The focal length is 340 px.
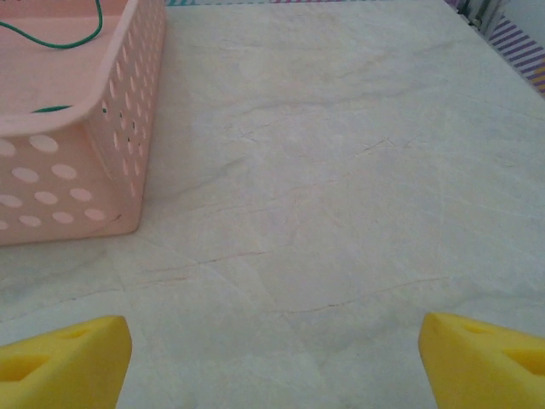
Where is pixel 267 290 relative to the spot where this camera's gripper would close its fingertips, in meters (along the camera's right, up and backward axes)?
(-0.002, -0.006, -0.067)

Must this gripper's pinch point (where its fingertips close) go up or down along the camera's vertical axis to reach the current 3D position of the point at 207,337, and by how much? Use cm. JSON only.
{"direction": "down", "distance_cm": 2.3}

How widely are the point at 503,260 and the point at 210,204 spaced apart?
159 millimetres

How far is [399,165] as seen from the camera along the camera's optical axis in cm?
21.3

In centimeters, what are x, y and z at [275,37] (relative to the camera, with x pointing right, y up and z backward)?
(0.7, 16.1, -31.9)

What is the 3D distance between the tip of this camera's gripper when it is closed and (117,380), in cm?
4.4

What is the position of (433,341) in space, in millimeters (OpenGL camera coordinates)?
(43, -36, -87)

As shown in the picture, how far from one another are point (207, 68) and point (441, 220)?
0.216 m

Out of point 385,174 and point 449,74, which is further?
point 449,74

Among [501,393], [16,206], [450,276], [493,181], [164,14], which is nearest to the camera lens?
[501,393]

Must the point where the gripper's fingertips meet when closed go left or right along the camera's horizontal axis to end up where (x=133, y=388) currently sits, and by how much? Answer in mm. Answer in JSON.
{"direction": "left", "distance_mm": 56}

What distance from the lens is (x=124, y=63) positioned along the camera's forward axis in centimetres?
15.2

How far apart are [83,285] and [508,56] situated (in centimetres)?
47.3

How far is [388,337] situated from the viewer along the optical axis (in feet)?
0.482

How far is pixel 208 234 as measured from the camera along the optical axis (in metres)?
0.179

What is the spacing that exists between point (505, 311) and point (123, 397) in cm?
17.2

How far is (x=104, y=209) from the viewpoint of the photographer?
15.4 cm

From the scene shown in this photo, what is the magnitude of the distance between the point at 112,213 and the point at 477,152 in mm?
226

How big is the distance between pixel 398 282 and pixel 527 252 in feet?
0.246

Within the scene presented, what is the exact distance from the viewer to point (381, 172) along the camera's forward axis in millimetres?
209

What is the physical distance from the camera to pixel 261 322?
0.151m

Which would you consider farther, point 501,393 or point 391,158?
point 391,158

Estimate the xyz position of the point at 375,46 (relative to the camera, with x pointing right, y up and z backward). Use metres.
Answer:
(0.099, 0.148, -0.309)

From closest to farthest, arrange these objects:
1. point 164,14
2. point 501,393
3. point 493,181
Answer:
point 501,393
point 493,181
point 164,14

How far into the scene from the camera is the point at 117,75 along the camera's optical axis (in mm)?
139

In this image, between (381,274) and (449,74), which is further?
(449,74)

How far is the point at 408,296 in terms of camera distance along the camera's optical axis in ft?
0.522
